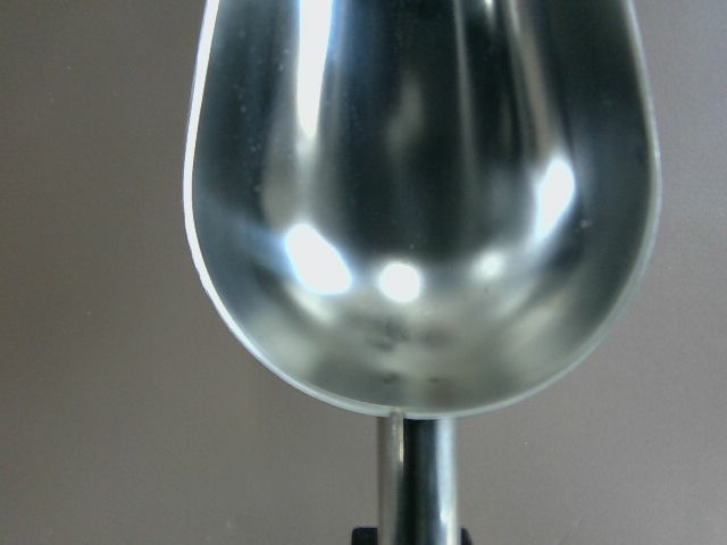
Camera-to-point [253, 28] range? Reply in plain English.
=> That's 14.4 centimetres.
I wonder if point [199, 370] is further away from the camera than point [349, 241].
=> Yep.
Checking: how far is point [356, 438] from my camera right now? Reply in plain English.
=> The depth is 28.9 centimetres.
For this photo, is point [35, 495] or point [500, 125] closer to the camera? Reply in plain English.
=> Point [500, 125], I think.
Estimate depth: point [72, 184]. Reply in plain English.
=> Looks like 25.6 centimetres.
